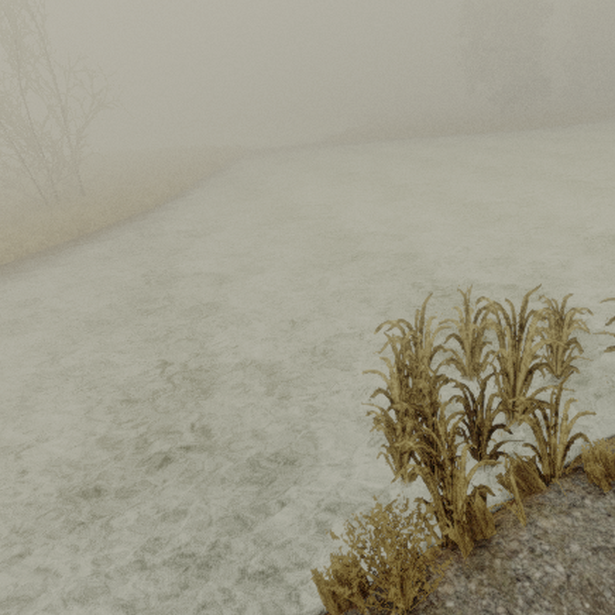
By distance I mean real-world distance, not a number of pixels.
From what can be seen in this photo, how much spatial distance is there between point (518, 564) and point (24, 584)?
467 cm

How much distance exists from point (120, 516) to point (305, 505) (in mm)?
2085

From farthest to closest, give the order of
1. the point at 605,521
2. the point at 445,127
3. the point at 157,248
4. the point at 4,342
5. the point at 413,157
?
the point at 445,127 → the point at 413,157 → the point at 157,248 → the point at 4,342 → the point at 605,521

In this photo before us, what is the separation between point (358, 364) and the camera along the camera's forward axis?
24.8 feet

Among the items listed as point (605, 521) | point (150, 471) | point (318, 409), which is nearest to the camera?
point (605, 521)

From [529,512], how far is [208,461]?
3.88 m

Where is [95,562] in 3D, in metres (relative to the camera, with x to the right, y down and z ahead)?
(-2.10, 2.53, 5.18)

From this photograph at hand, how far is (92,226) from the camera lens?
1768 centimetres

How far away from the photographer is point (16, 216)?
763 inches

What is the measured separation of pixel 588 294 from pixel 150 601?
856 centimetres

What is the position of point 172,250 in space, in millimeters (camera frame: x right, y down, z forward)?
(-4139, -1867, 14656)

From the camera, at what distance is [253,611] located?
4392 mm

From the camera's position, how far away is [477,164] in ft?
75.7

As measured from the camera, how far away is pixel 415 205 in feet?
54.6

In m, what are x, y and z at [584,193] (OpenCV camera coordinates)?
(10.23, -4.19, 15.20)

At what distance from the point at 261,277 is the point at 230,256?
223 centimetres

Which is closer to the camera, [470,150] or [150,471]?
[150,471]

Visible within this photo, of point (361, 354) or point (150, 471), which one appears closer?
point (150, 471)

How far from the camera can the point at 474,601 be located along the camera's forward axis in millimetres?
3287

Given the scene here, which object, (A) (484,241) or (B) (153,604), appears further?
(A) (484,241)

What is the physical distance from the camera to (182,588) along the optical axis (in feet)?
15.5
